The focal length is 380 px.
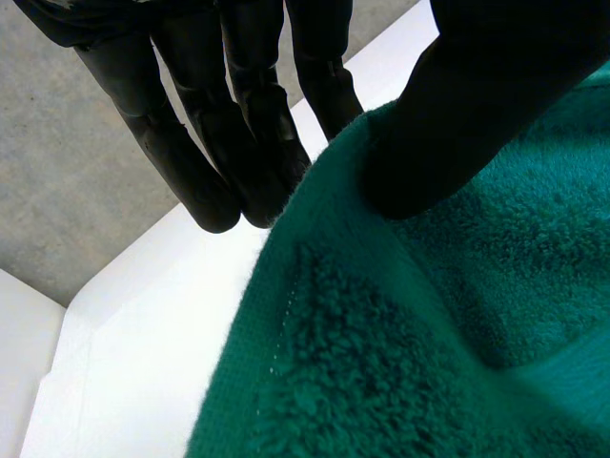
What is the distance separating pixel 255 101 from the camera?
13.6 cm

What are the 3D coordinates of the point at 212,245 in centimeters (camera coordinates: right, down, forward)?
(-10.3, 1.5, 41.0)

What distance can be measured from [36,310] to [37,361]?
0.092 metres

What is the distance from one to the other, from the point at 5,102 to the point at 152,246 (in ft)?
0.804

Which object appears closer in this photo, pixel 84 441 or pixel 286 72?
pixel 84 441

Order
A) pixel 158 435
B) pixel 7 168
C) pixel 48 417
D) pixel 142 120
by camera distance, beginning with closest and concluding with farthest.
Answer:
pixel 142 120
pixel 158 435
pixel 48 417
pixel 7 168

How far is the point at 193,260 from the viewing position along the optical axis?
1.353 ft

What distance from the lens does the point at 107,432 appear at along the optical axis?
0.966 feet

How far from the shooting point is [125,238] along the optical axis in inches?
22.59

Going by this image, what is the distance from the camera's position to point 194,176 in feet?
0.387

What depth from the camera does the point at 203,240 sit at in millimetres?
431

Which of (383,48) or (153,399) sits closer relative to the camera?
(153,399)

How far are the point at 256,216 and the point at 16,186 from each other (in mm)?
522

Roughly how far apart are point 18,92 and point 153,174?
182 millimetres

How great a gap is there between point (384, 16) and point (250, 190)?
601 millimetres

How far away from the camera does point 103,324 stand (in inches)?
17.20

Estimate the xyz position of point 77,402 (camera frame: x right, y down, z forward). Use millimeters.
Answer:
(-217, 162, 352)

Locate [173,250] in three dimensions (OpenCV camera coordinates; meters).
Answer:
(-0.163, 0.023, 0.462)

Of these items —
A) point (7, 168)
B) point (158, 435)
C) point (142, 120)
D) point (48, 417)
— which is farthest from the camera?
point (7, 168)

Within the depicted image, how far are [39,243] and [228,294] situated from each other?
37.4cm

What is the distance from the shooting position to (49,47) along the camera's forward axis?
0.448 m

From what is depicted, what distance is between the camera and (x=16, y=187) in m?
0.492
